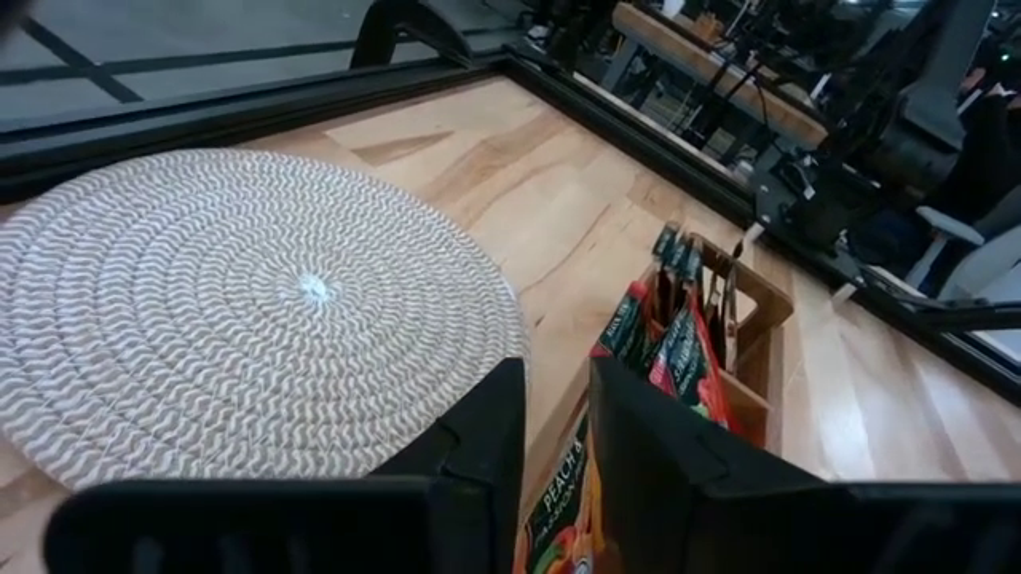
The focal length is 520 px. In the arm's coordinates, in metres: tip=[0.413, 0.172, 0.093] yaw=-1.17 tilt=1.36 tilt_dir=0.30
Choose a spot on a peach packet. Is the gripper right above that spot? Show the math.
Peach packet: at (557, 511)
Spot straight below the gripper: (431, 569)
Offset right in the image: about 0.016 m
Offset up in the image: about -0.005 m (as if seen from straight overhead; perspective puts the point's pixel above the landing spot)
Image right, in the arm's axes = (cos(yaw), sin(yaw)) = (cos(-1.17), sin(-1.17)) = (0.390, -0.921)
Image up, in the arm's axes = (-sin(yaw), cos(yaw)) = (0.921, 0.390)
Move = offset right * image right + offset up * image up = 0.016 * (0.390, -0.921) + (-0.005) * (0.921, 0.390) = (0.002, -0.017) m
Target = tip + move = (0.413, 0.172) + (0.002, -0.017) = (0.415, 0.155) m
Distance to move = sqrt(0.002^2 + (-0.017)^2) = 0.017 m
Lined up (within 0.02 m)? 0.017 < 0.02, so yes
